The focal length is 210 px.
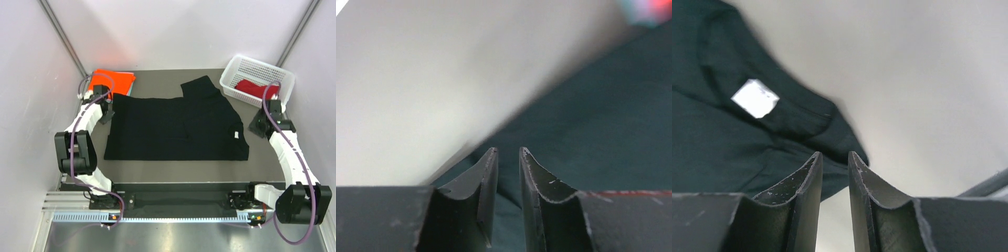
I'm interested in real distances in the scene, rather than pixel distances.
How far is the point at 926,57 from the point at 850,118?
0.092 metres

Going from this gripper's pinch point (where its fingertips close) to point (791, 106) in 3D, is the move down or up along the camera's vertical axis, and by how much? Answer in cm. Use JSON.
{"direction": "up", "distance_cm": 4.2}

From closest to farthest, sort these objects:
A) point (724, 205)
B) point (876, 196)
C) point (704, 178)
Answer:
point (724, 205)
point (876, 196)
point (704, 178)

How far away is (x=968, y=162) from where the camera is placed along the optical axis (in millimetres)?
220

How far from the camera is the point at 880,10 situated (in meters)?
0.176

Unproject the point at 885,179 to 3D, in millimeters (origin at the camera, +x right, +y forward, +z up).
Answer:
(53, 238, -60)

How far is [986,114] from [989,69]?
0.043m

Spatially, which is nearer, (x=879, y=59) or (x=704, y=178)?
(x=879, y=59)

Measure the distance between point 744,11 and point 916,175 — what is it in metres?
0.243

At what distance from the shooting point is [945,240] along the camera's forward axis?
0.098ft

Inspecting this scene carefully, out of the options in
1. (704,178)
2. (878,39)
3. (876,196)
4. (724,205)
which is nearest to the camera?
(724,205)

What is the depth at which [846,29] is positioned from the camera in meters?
0.184

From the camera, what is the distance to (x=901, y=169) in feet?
0.760

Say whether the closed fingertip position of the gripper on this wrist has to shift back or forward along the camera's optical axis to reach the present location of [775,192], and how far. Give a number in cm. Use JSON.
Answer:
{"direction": "back", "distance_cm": 7.2}

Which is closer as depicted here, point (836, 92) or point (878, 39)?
point (878, 39)

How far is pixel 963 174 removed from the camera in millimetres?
226

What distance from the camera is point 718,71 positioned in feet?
0.664

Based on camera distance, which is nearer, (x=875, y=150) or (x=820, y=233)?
(x=875, y=150)

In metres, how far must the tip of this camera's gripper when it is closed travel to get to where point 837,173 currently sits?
0.084

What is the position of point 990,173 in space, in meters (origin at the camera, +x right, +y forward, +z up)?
(0.164, 0.222, -0.051)

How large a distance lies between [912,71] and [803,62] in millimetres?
104

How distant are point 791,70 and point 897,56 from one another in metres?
0.101

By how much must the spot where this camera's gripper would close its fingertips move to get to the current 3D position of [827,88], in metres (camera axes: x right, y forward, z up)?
(-0.009, 0.057, 0.059)

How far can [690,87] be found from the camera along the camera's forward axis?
0.700 feet

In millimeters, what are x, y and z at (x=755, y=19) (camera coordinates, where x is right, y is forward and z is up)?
(-79, 189, 100)

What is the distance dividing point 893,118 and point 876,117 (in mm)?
18

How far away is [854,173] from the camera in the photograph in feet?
0.341
